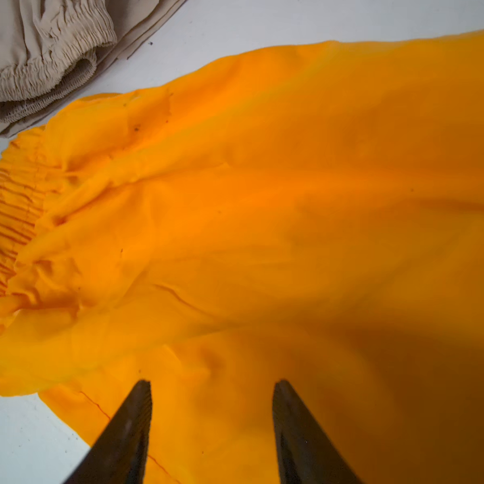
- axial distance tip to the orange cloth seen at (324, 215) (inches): 3.5
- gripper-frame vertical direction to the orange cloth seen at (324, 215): up
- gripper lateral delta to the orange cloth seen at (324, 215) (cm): 6.9 to the right
